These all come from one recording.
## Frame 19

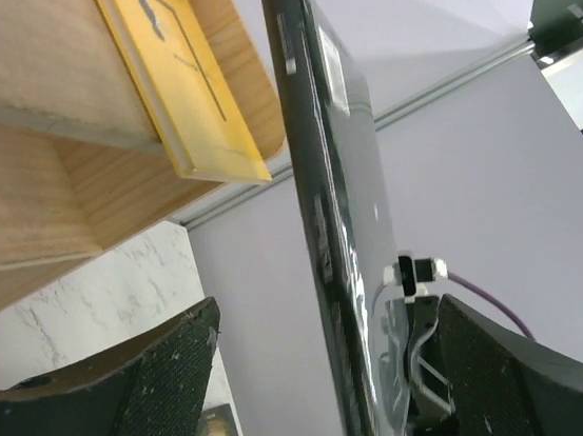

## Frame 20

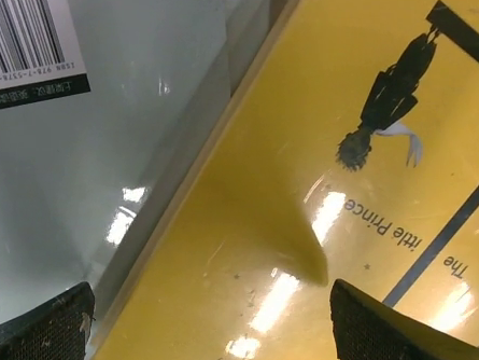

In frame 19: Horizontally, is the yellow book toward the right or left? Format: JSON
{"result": "left"}
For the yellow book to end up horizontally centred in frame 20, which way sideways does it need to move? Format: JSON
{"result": "left"}
